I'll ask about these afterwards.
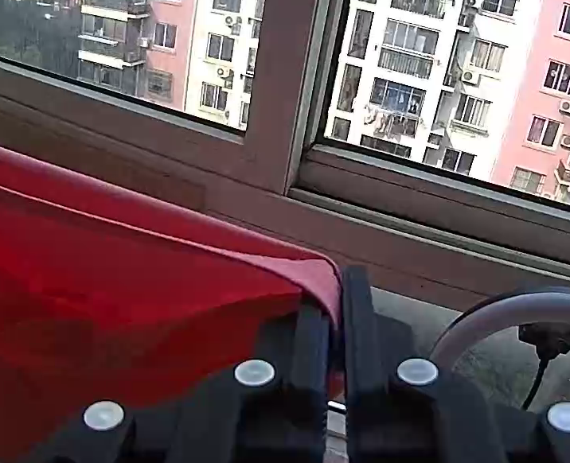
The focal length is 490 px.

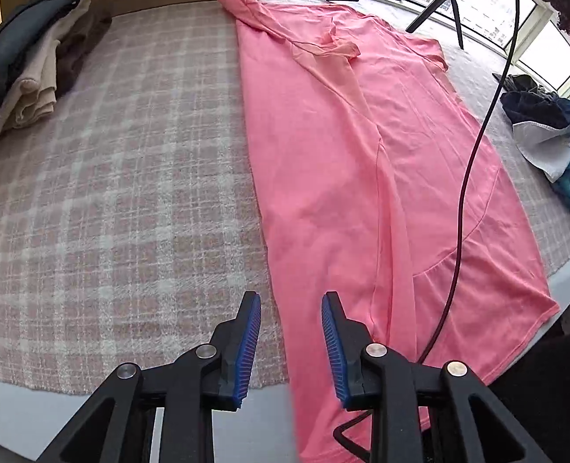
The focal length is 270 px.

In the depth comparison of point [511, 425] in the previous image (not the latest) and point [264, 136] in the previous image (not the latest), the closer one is point [511, 425] in the previous image (not the latest).
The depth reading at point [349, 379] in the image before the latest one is 8.7 centimetres.
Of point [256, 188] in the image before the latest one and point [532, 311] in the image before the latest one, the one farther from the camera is point [256, 188] in the image before the latest one.
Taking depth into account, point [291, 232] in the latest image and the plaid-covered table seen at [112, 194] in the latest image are 15.9 centimetres apart.
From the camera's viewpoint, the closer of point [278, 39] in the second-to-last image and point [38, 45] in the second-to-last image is point [278, 39] in the second-to-last image.
